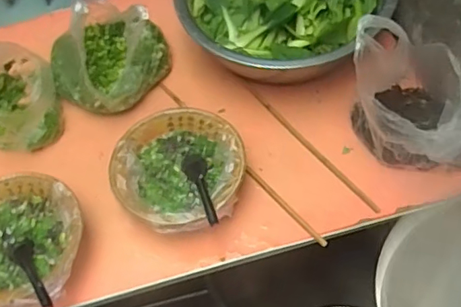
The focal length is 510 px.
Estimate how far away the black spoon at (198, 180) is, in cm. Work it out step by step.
Edge pixels: (184, 155), (218, 222)
Physical size parallel to the image plane ~ 10.7 cm
Size in the image = sqrt((218 - 184)**2 + (222 - 155)**2) = 75 px
Depth = focal length * physical size / size in the image = 510 * 10.7 / 75 = 72.8 cm
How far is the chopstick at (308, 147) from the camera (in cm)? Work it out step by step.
Edge pixels: (248, 88), (380, 213)
Physical size parallel to the image plane ~ 28.5 cm
Size in the image = sqrt((380 - 248)**2 + (213 - 88)**2) = 182 px
Depth = focal length * physical size / size in the image = 510 * 28.5 / 182 = 79.9 cm
